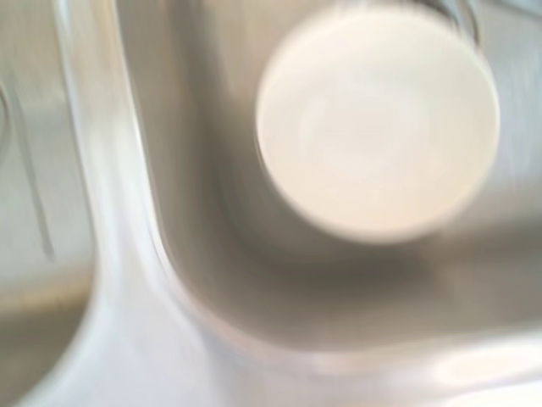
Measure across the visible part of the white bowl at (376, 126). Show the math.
Physical span ≈ 15.7 cm
Edges: (257, 124), (499, 124)
Apparent span = 499 − 257 = 242 px
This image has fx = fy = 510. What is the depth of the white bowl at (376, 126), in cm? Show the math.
Distance = focal length × physical span / apparent span = 510 × 15.7 / 242 = 33.1 cm
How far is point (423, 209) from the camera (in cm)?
33.2
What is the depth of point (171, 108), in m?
0.315
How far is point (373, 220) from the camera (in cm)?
33.4
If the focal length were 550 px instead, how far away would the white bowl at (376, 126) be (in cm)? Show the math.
Distance = focal length × physical span / apparent span = 550 × 15.7 / 242 = 35.7 cm
